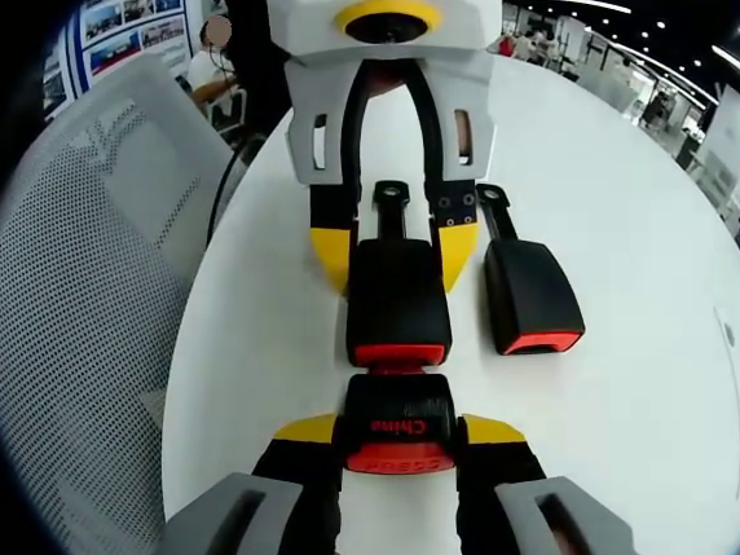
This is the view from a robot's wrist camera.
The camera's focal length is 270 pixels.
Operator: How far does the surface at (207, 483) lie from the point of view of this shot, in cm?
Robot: 10.5cm
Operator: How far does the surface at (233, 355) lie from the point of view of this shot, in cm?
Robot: 15.3cm
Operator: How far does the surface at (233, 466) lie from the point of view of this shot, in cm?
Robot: 11.3cm
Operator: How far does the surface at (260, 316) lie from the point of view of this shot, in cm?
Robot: 16.8cm
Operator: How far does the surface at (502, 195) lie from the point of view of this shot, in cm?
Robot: 21.9cm
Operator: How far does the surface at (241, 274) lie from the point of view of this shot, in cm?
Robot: 18.7cm
